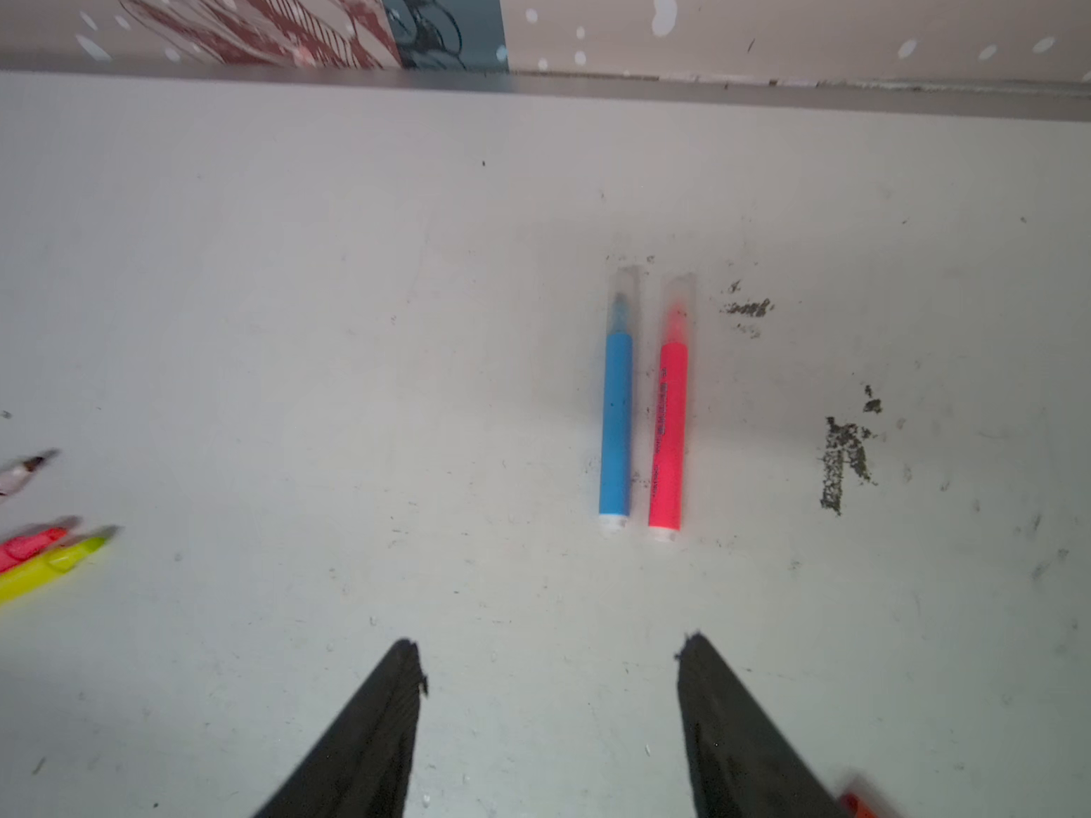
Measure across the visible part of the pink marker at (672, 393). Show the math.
Actual span ≈ 14.0 cm
Endpoints: (663, 539), (681, 277)
Span in pixels = sqrt((681 - 663)^2 + (539 - 277)^2) = 263 px
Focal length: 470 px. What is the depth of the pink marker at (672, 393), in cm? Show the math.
Distance = focal length * actual span / span in pixels = 470 * 14.0 / 263 = 25.0 cm
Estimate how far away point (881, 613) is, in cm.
22.6
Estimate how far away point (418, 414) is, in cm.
27.4
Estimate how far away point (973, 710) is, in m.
0.21
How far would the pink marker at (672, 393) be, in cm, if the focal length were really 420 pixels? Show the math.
Distance = focal length * actual span / span in pixels = 420 * 14.0 / 263 = 22.4 cm
